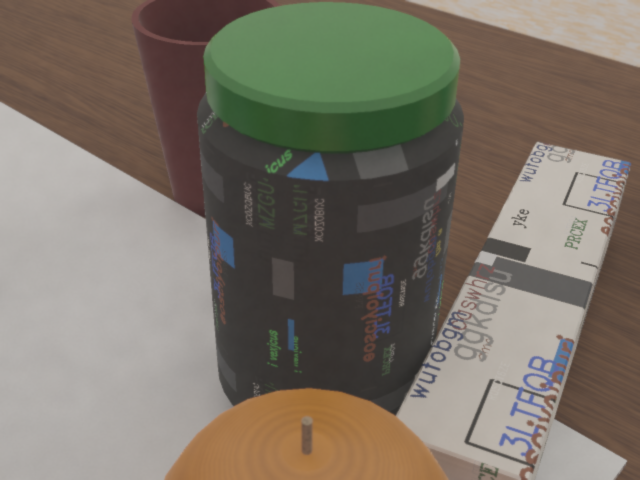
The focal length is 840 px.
Out of the surface at <215, 270> and the jar near <328, 197>, which is closer in?
Answer:
The jar near <328, 197>
How far into the scene is the surface at <375, 198>, counting from the camera?
Answer:
8.9 inches
What is the distance between the camera and the surface at <342, 373>?
Answer:
10.3 inches
The surface at <466, 354> — depth?
Answer:
10.8 inches
